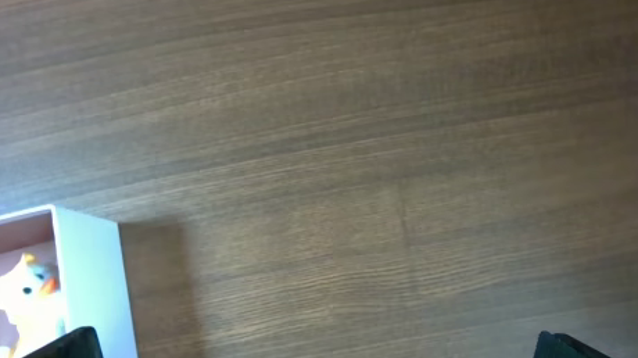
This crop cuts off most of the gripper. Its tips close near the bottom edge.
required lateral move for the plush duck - left
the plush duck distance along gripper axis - 20.1cm
